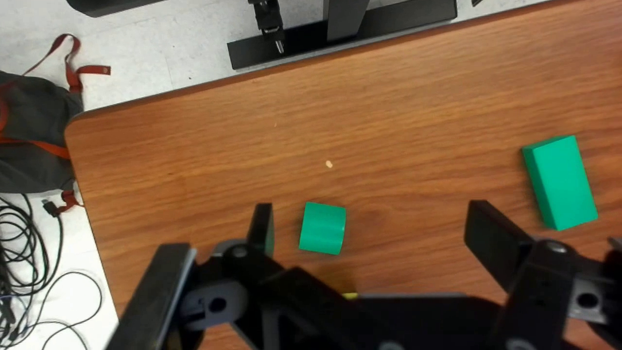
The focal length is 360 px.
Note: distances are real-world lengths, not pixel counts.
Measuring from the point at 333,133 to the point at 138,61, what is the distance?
36.82 inches

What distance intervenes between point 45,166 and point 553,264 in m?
1.183

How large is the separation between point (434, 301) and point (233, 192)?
20.7cm

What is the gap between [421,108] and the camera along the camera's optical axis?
0.860 feet

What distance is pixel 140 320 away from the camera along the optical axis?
0.079 m

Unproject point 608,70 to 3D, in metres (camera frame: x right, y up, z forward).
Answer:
(0.211, 0.075, 0.254)

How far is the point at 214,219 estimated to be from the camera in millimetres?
278

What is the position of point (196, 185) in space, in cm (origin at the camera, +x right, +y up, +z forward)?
(-8.9, -0.8, 27.5)

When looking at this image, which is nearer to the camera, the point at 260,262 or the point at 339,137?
the point at 260,262

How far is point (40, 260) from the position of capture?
1.086 meters

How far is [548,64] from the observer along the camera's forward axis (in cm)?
25.5

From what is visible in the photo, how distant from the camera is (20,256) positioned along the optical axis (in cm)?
107.2

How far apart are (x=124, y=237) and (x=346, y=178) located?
18.0 centimetres

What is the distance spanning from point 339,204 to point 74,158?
0.680ft

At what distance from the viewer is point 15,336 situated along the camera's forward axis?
1119mm

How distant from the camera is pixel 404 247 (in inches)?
10.82

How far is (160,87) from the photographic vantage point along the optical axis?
1.009m

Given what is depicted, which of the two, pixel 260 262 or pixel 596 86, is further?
pixel 596 86

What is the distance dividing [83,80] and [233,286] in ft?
3.775

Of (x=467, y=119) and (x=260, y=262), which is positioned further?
(x=467, y=119)

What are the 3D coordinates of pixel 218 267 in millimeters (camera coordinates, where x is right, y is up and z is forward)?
(-29, -29, 112)
